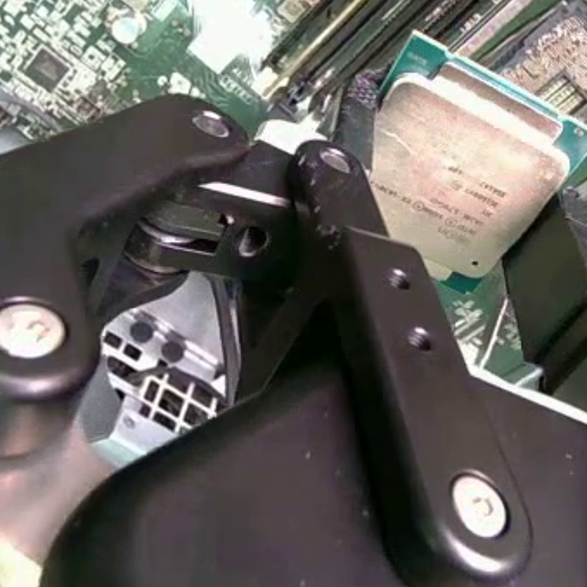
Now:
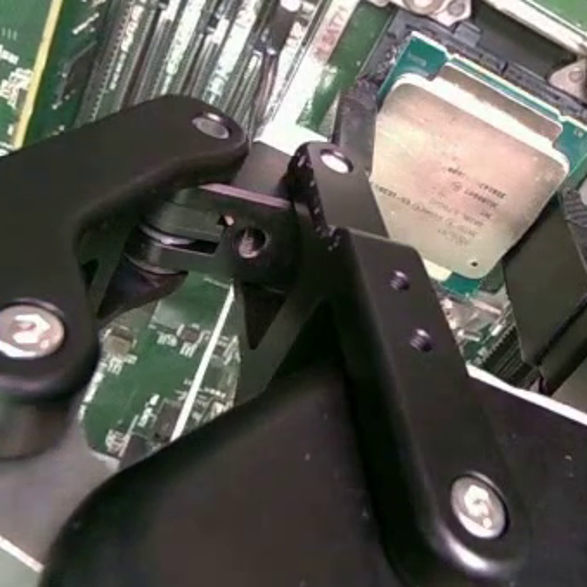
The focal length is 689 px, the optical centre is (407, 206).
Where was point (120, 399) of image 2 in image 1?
hidden
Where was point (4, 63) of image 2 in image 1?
out of view
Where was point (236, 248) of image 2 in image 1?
on the gripper
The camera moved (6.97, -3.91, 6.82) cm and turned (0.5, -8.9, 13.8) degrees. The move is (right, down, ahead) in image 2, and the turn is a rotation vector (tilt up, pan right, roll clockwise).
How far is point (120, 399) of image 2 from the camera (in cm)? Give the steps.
In image 1: hidden, so can't triangulate
Depth by eye ≈ 20.4 cm
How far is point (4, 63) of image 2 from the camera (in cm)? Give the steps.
In image 1: out of view, so can't triangulate
Depth by eye ≈ 14.8 cm
